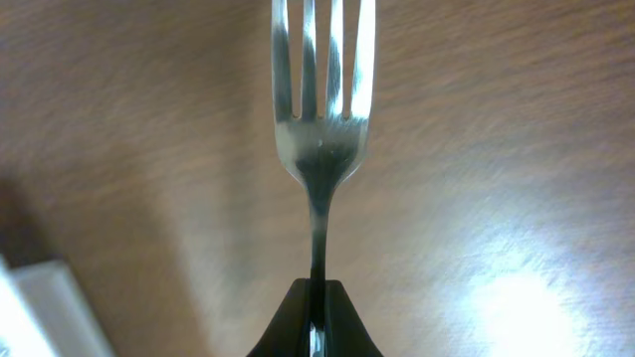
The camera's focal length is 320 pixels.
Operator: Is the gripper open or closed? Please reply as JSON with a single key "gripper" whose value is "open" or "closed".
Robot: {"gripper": "closed"}
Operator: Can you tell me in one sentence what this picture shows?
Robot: A black gripper holds a metal fork over a shiny brown surface, with a blurry whitish object at the lower left.
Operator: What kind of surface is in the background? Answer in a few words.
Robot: A shiny brown wood-like surface
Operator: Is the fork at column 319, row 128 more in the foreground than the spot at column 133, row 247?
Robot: Yes.
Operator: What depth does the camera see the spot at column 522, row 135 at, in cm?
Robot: 14.5 centimetres.
